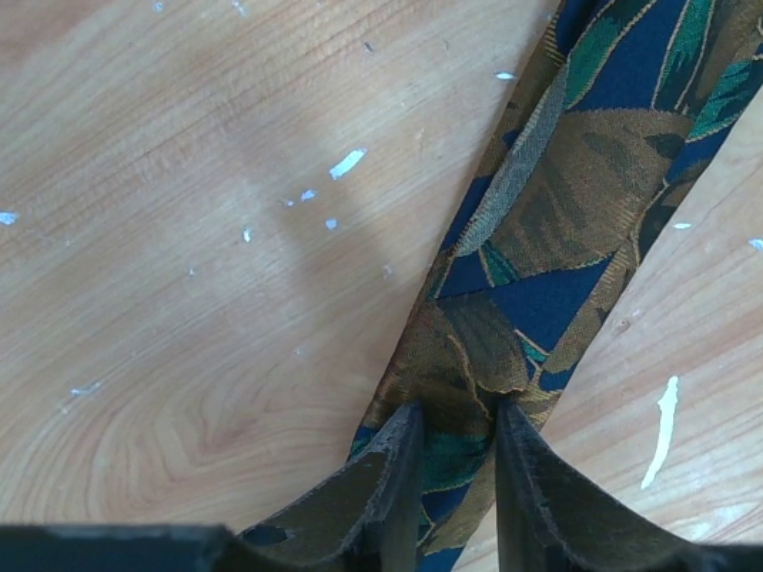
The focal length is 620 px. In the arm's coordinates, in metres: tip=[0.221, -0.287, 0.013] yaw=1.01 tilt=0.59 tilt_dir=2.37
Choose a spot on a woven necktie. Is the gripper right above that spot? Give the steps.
Woven necktie: at (648, 67)
Going straight down, the gripper lands at: (458, 415)
Error right in the picture: about 0.039 m
Error up in the picture: about 0.079 m
Picture right, in the arm's axes = (cos(yaw), sin(yaw)) = (cos(1.01), sin(1.01)) = (0.532, 0.847)
Picture up, in the arm's axes = (-sin(yaw), cos(yaw)) = (-0.847, 0.532)
Move = error right * picture right + error up * picture up = 0.039 * (0.532, 0.847) + 0.079 * (-0.847, 0.532) = (-0.046, 0.075) m
Goal = tip + move = (0.221, -0.287) + (-0.046, 0.075) = (0.175, -0.212) m
Distance to move = sqrt((-0.046)^2 + 0.075^2) = 0.088 m
Lined up (within 0.02 m)? 0.088 >= 0.02, so no
